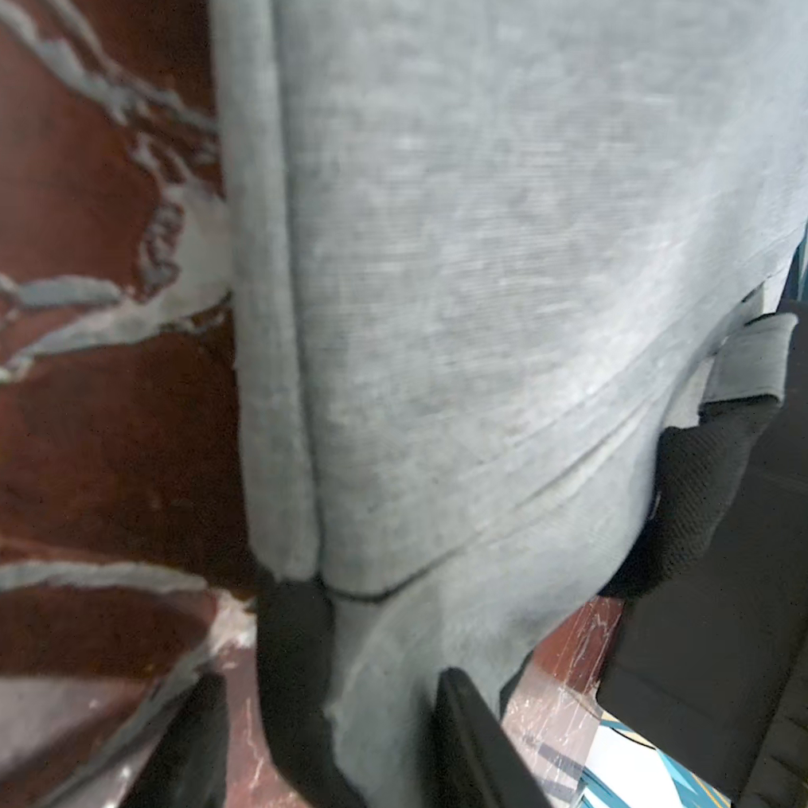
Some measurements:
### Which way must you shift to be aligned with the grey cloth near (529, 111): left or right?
right

